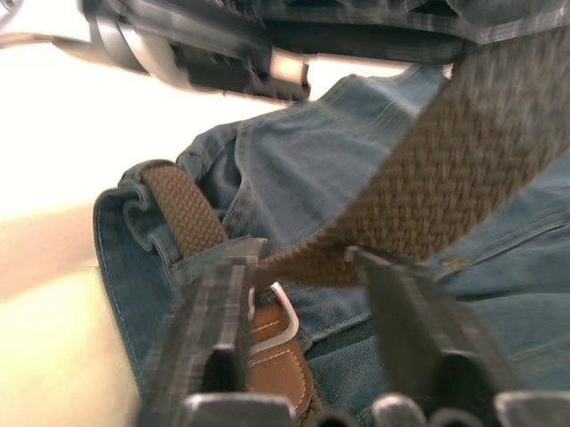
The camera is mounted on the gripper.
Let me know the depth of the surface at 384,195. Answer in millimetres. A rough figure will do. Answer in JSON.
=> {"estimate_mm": 99}
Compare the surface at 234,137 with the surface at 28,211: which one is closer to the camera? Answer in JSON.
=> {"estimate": "surface at 28,211"}
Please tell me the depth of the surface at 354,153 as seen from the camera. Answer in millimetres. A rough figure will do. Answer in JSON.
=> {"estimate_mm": 342}
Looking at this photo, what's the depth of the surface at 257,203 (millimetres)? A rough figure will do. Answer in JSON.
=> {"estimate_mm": 267}
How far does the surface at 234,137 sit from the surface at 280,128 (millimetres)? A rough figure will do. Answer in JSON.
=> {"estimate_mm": 52}
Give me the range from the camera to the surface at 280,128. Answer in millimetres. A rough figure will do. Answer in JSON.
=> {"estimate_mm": 354}
